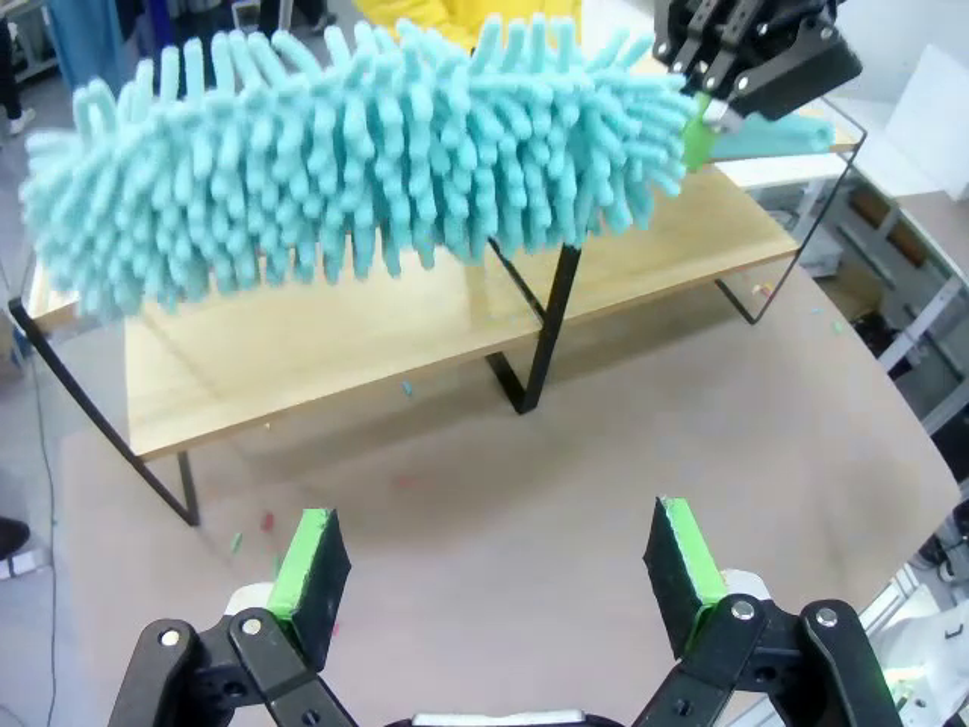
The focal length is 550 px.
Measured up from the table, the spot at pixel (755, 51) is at 19.3 inches.
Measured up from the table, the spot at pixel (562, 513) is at 0.0 inches.
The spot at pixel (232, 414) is 6.3 inches above the table.
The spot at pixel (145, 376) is 6.4 inches above the table.
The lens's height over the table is 22.2 inches.
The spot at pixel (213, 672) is 18.2 inches above the table.
